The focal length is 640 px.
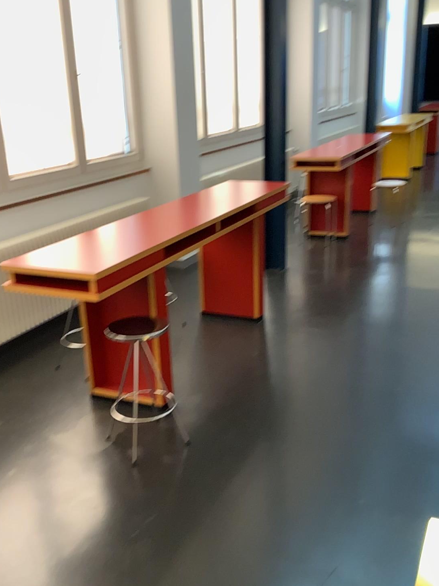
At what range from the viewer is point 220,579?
214cm

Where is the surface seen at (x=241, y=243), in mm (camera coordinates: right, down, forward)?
(153, -336, 4425)

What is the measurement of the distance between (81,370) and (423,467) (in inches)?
79.1

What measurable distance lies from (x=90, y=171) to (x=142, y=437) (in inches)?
103

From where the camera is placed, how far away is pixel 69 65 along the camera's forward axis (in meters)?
4.74

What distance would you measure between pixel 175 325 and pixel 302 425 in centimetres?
157

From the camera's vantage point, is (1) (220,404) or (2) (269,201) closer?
(1) (220,404)

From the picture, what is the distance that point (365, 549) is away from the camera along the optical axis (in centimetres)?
227

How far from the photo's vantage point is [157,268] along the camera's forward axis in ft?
10.3

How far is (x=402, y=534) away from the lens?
2343mm

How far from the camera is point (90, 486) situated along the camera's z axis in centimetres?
268

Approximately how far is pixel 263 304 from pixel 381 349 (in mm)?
1089

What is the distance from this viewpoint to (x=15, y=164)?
179 inches

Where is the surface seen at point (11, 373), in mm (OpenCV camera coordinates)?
(-1223, 477, 3753)

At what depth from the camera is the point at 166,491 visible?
2.63m

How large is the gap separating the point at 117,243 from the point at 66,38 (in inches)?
93.2

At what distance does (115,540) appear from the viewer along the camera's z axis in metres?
2.35

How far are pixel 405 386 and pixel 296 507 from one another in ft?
4.12

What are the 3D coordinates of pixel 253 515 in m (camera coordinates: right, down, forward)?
(0.13, 0.86, 2.46)
